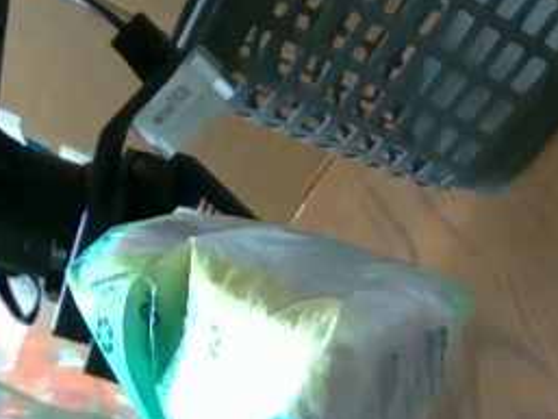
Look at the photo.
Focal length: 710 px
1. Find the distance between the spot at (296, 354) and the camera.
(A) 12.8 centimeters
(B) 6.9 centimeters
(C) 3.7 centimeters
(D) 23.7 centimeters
(B)
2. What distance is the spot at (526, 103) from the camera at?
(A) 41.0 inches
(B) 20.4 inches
(B)
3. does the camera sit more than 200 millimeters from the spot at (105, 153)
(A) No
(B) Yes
(B)
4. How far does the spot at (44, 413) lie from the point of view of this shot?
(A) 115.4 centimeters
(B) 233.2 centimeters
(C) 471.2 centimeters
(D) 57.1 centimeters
(A)
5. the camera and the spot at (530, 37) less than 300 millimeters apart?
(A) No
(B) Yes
(A)
